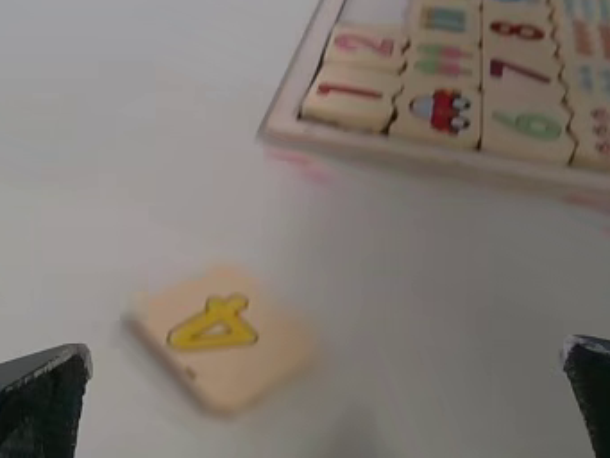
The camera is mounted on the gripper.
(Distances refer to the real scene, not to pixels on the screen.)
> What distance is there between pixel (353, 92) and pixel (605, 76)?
9.8 centimeters
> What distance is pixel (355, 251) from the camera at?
19.0 centimeters
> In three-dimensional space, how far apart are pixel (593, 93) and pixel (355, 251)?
12.3 centimeters
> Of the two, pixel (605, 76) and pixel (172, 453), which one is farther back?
pixel (605, 76)
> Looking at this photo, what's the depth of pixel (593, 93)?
25.8 centimeters
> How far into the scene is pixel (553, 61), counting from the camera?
27.5 centimeters
